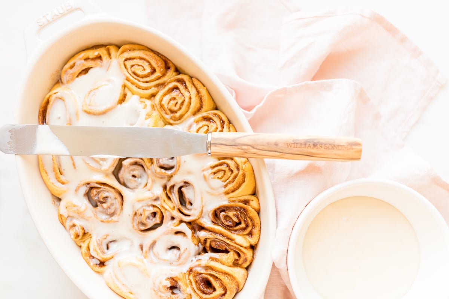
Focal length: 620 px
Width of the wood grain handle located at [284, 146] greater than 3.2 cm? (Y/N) N
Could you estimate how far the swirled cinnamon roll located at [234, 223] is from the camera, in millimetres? 589
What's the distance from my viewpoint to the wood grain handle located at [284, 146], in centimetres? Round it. 53
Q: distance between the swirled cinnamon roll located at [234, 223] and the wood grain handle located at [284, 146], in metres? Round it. 0.10
